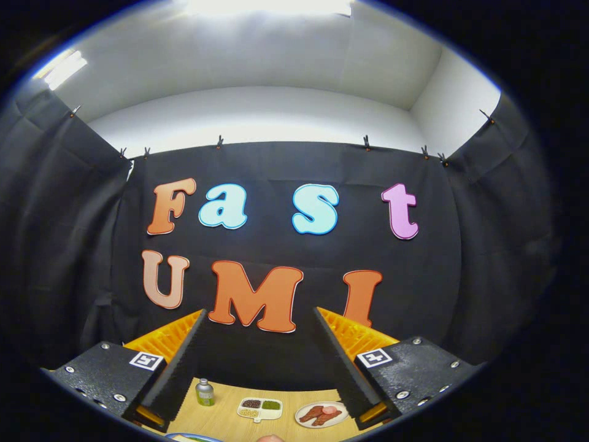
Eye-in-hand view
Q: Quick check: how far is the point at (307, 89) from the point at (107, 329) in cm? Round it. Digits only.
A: 313
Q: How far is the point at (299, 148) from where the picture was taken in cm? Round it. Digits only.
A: 98
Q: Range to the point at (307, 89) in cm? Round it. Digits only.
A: 193
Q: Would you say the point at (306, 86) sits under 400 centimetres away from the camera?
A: yes
